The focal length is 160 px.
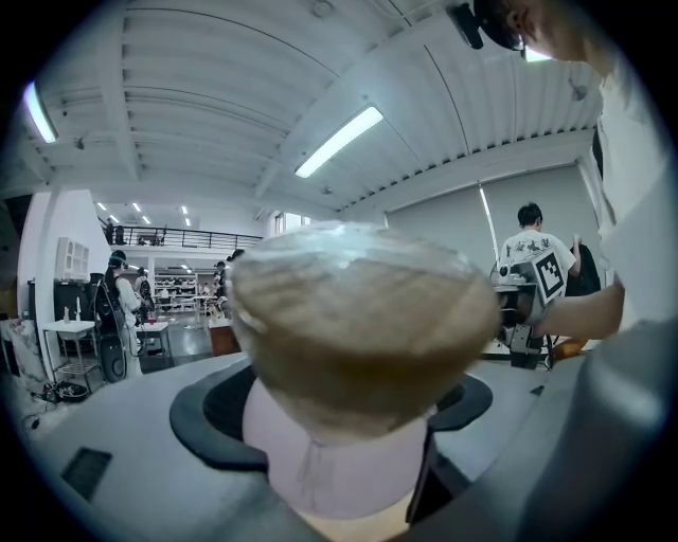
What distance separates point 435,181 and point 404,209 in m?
0.80

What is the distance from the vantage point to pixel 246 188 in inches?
87.68

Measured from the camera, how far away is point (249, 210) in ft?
20.26

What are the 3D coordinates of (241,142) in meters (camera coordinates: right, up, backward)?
(-1.149, 1.488, -1.397)

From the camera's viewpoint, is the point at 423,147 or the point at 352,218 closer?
the point at 423,147

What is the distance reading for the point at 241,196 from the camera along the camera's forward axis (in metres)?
2.18

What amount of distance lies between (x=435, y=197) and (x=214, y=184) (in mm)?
3556

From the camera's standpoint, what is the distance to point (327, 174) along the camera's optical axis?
2.25m

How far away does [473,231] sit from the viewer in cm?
194.6

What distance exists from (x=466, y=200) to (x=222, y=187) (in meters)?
3.77

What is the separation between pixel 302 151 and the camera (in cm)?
173.2

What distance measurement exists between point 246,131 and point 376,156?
1.65 m

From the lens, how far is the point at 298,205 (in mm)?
2907

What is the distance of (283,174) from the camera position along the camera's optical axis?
83.99 inches

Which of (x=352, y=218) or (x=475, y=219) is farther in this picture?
(x=352, y=218)

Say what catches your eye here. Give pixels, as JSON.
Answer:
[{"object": "container", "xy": [361, 348]}]

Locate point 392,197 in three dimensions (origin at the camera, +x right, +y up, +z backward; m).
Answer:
(0.946, 1.274, -2.616)
